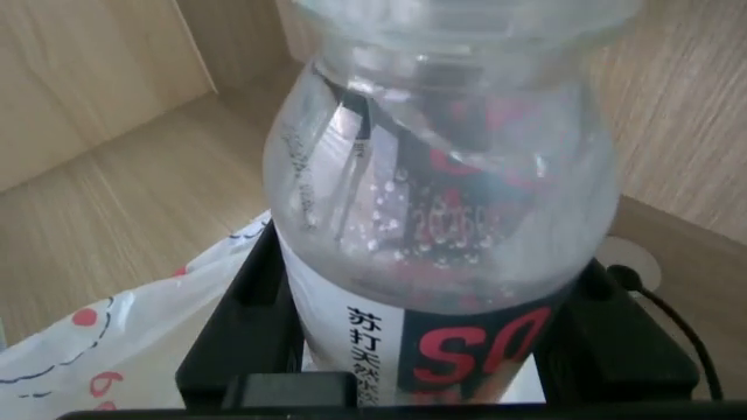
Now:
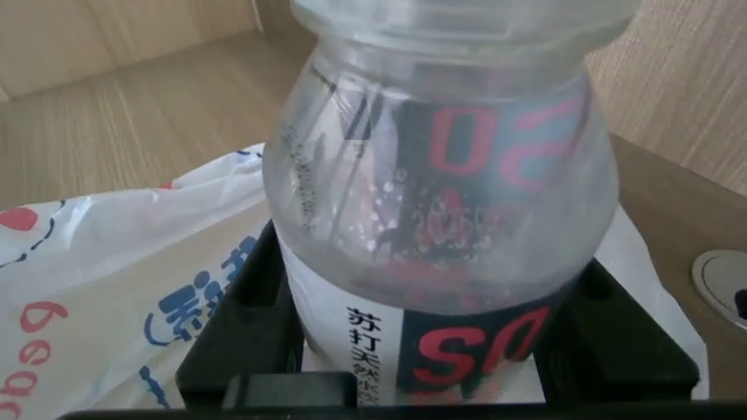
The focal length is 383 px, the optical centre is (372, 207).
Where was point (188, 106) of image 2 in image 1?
[165, 177]
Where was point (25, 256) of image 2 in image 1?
[96, 343]
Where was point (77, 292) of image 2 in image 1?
[130, 361]
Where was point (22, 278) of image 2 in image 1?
[93, 358]
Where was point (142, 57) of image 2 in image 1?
[113, 136]
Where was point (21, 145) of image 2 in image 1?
[21, 237]
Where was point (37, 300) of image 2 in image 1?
[101, 372]
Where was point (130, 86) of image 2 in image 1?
[107, 165]
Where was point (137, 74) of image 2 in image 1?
[110, 151]
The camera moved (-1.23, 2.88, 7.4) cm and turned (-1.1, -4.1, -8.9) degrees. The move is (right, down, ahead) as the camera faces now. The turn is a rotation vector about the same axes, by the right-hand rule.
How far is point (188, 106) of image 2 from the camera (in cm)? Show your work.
Match in image 1: (165, 177)
Lens distortion: small
Without the rotation = (165, 177) rotated by (1.1, 4.1, 8.9) degrees = (206, 142)
Parallax in y = 142 - 106 = 36 px
Pixels from centre = 142 - 207 = -65 px
Depth = (focal length * move down - pixels from centre * move ahead) / parallax = (383 * 2.88 - (-65) * 7.4) / 36 = (1103.04 - (-481)) / 36 = 1584.04 / 36 = 44.0 cm
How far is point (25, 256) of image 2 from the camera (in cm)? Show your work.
Match in image 1: (96, 343)
Lens distortion: small
Without the rotation = (96, 343) rotated by (1.1, 4.1, 8.9) degrees = (121, 289)
Parallax in x = 121 - 25 = 96 px
Pixels from centre = 121 - 372 = -251 px
Depth = (focal length * move right - pixels from centre * move ahead) / parallax = (383 * (-1.23) - (-251) * 7.4) / 96 = (-471.09 - (-1857.4)) / 96 = 1386.31 / 96 = 14.4 cm
